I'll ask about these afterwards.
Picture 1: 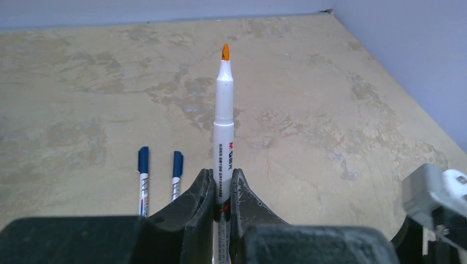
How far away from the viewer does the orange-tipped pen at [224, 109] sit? 0.109 metres
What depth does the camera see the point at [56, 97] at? 0.360 metres
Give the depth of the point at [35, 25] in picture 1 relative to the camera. 0.425 metres
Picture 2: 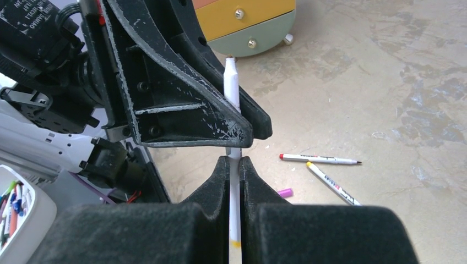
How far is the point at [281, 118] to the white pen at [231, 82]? 0.371 metres
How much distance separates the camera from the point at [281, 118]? 0.487 metres
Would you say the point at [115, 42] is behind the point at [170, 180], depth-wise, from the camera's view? no
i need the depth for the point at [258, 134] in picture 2 0.137 metres
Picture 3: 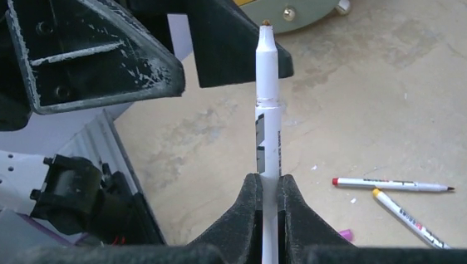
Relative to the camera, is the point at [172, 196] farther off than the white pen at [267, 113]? yes
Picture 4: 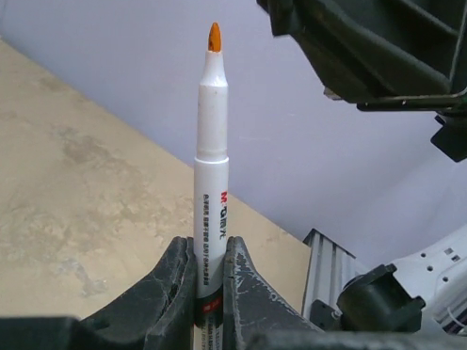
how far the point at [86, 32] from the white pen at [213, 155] 0.737 metres
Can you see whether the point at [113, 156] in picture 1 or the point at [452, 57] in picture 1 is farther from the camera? the point at [452, 57] in picture 1
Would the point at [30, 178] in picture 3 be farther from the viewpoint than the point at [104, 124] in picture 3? no
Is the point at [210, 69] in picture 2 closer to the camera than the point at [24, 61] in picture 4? yes
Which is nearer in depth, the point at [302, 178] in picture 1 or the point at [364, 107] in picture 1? the point at [302, 178] in picture 1
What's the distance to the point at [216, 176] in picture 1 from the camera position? 0.119 metres
